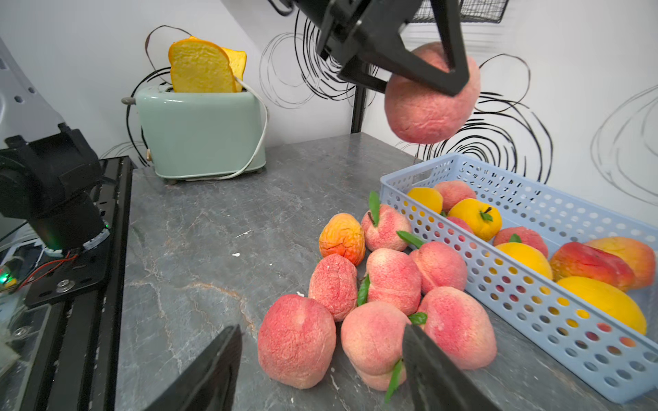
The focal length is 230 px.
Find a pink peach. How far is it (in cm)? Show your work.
Position in the image: (298, 328)
Edges: (259, 329), (332, 352)
Size in pixels = sqrt((332 - 259)^2 + (352 - 329)^2) = 77 px
True size: about 6.8 cm
Depth = focal length * true size / size in pixels = 230 * 6.8 / 77 = 20.3 cm
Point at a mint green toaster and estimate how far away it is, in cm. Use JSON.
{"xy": [204, 132], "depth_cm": 45.2}
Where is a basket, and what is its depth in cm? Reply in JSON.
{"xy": [560, 214], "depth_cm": 38.9}
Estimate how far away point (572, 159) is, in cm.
45.8
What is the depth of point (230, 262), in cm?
33.2
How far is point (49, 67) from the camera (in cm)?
45.4
